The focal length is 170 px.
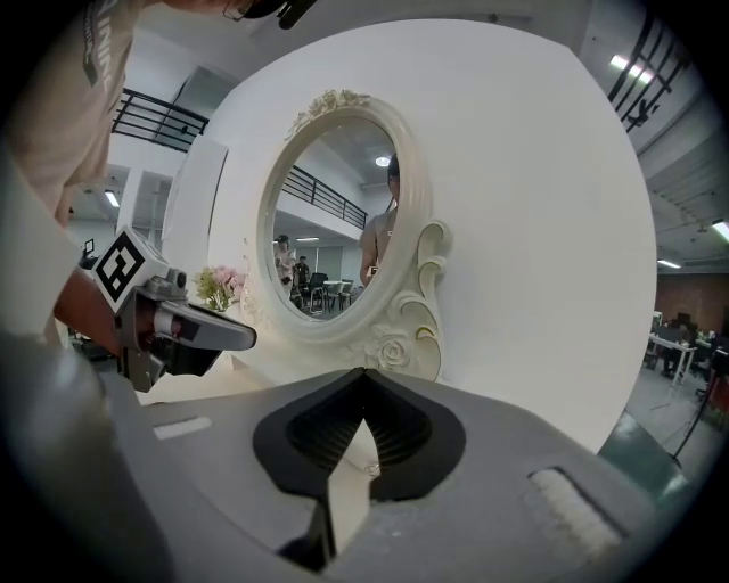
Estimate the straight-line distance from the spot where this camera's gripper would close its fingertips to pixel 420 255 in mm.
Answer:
218

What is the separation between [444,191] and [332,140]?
0.370 m

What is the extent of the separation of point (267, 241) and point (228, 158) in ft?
3.005

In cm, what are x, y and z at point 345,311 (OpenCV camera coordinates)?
(-3.8, 5.0, 34.8)

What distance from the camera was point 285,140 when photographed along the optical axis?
0.417 metres

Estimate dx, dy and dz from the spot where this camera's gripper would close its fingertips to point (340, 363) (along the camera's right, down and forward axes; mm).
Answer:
(-48, 120, 258)

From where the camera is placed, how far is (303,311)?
0.446 meters

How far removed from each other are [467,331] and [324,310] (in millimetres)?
308

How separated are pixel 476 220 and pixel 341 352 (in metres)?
0.366

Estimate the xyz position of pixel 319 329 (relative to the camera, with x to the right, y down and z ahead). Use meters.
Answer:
(-0.100, 0.096, 0.373)

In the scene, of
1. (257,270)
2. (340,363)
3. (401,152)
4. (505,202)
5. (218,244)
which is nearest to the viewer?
(505,202)

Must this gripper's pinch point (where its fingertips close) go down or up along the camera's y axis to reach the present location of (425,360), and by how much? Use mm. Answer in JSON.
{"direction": "down", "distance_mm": 72}

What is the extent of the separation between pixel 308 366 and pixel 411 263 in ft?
1.148

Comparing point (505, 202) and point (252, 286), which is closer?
point (505, 202)

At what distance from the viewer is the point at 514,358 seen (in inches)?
8.97

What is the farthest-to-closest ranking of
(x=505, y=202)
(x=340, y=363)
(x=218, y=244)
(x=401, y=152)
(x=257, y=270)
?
(x=218, y=244), (x=257, y=270), (x=340, y=363), (x=401, y=152), (x=505, y=202)

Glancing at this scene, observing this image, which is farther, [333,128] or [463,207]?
[333,128]

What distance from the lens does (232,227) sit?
0.652 meters

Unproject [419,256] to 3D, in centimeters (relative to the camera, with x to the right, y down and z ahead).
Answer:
(9.0, -4.9, 27.1)

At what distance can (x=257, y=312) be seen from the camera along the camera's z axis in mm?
509

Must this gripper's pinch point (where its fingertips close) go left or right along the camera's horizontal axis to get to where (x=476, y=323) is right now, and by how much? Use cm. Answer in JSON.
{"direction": "right", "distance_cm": 19.3}

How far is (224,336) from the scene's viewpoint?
0.140 metres

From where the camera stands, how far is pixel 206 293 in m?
0.527

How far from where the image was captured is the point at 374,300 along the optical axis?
30.6 cm

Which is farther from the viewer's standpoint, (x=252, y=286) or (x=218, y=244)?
(x=218, y=244)

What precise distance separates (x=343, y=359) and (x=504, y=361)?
0.313m

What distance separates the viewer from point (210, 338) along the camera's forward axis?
0.425ft
